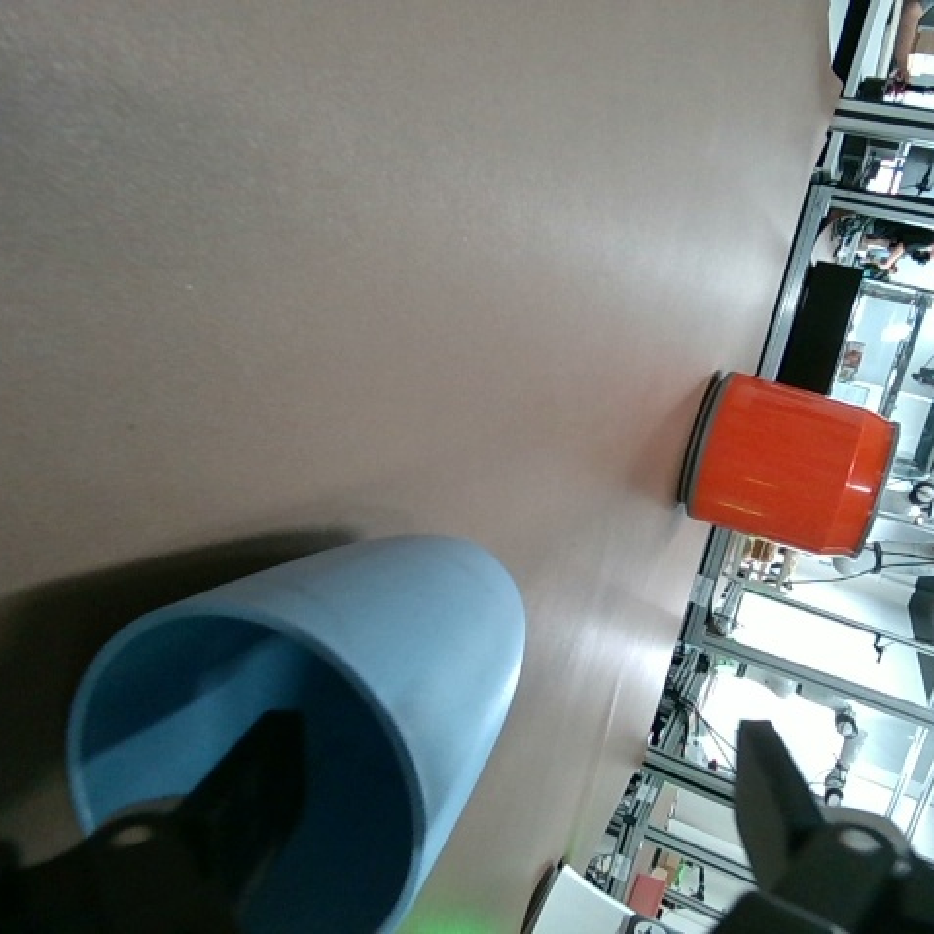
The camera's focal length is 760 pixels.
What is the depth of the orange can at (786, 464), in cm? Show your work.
Actual span ≈ 16.5 cm
Edge pixels: (765, 535), (809, 392)
Span in the image = √((809 − 765)² + (535 − 392)²) = 150 px
Distance from the camera = focal length × actual span ÷ span in the image = 760 × 16.5 ÷ 150 = 83.6 cm
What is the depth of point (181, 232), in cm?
14.3
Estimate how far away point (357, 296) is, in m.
0.201
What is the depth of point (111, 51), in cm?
12.1
